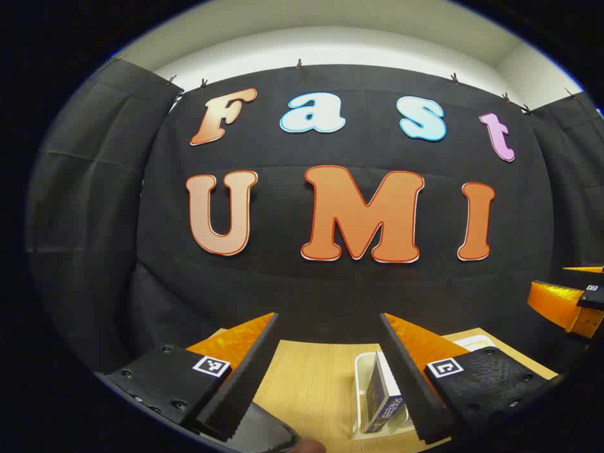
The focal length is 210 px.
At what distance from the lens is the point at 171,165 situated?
0.744 metres

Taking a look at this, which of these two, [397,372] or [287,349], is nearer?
[397,372]

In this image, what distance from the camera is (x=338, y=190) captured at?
611mm

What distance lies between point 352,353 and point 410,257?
43.5 cm

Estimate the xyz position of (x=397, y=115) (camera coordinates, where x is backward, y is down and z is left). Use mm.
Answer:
(-596, -474, -338)

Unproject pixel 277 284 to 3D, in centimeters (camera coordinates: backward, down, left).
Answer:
(-67.2, 22.5, 8.9)

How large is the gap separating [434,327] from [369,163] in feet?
2.405

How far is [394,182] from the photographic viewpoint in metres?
0.580

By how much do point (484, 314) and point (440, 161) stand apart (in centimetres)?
73.8

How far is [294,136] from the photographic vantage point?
0.651 meters

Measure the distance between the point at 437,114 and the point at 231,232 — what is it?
0.908 meters

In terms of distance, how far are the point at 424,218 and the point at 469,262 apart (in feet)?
0.868

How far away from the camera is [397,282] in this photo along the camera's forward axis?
60.5 centimetres

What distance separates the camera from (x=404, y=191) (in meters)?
0.575

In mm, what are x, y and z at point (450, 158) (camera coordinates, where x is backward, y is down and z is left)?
(-527, -271, -500)

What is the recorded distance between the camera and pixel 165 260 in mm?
765

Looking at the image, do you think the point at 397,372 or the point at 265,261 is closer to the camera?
the point at 397,372

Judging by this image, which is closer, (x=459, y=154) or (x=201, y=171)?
(x=459, y=154)

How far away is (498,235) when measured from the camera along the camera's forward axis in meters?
0.491

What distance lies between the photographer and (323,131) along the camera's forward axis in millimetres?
637

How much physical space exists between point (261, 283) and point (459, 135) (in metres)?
0.953
